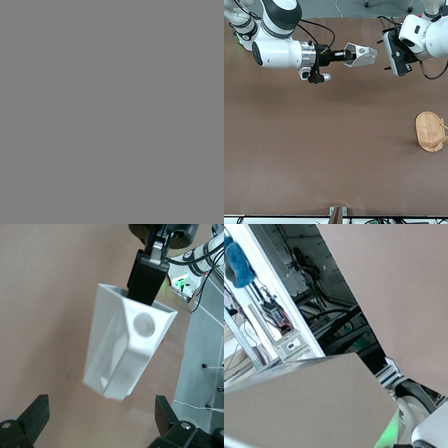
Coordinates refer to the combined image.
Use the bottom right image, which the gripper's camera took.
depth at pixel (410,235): 0.867 metres
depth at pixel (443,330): 0.995 metres
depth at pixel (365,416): 0.161 metres
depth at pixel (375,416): 0.164 metres
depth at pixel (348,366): 0.195 metres
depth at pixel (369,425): 0.155 metres
